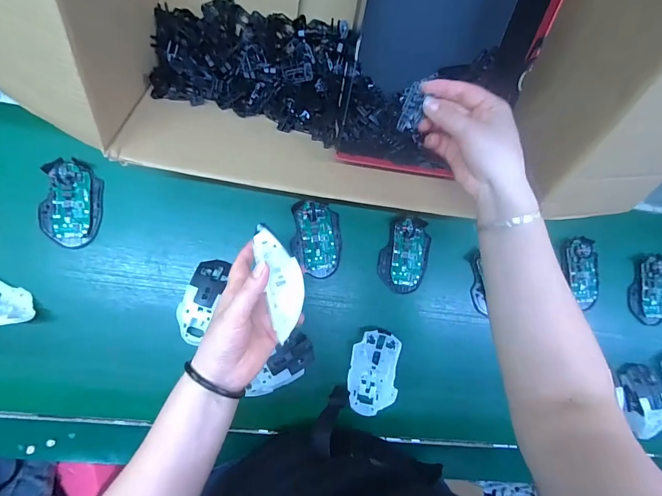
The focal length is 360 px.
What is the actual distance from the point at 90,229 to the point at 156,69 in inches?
8.97

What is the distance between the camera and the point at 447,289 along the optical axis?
21.45 inches

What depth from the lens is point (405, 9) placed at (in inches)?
16.30

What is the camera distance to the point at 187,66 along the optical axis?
1.517 feet

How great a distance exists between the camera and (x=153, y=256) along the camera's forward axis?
49.6cm

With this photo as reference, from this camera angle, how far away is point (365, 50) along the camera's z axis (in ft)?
1.420

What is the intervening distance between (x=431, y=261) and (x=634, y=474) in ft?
1.101

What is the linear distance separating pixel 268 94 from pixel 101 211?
0.911 feet

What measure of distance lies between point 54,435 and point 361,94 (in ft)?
1.935

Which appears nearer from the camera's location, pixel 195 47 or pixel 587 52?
pixel 587 52

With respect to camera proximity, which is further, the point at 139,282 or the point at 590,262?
the point at 590,262

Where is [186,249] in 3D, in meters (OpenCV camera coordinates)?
(-0.205, 0.002, 0.506)

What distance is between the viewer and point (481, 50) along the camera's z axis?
1.422ft

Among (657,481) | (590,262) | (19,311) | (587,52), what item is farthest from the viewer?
(590,262)

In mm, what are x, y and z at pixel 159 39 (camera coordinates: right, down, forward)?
(-222, -270, 463)

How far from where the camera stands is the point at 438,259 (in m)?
0.546

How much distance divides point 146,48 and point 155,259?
0.884 ft

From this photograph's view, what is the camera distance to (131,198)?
0.501 metres

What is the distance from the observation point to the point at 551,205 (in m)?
0.426

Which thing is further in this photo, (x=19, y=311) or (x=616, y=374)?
(x=616, y=374)

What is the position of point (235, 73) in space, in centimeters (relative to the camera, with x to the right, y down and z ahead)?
(-12.4, -22.5, 46.1)

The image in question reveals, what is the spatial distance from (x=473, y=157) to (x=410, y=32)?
20.0 centimetres

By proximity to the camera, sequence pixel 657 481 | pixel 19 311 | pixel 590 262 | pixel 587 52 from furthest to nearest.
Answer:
1. pixel 590 262
2. pixel 19 311
3. pixel 587 52
4. pixel 657 481
